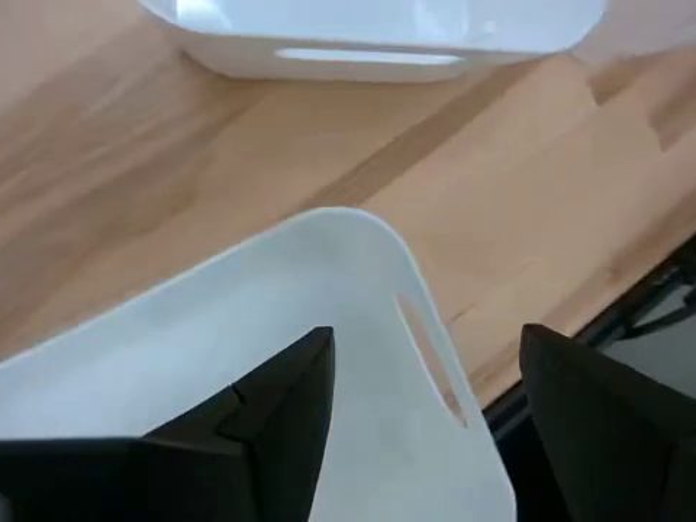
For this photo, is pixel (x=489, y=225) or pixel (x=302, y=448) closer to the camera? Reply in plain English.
It's pixel (x=302, y=448).
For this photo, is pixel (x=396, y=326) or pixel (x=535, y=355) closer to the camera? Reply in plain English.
It's pixel (x=535, y=355).
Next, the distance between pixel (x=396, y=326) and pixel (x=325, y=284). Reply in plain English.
About 1.6 in, straight-line.
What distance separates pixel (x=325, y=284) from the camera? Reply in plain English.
I'd estimate 8.5 in.
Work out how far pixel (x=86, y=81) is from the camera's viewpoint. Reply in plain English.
It's roughly 7.2 in from the lens.
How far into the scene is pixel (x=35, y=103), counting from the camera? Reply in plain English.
Approximately 7.1 in.
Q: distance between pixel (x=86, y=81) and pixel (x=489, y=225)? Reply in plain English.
Around 7.1 in, point to point.
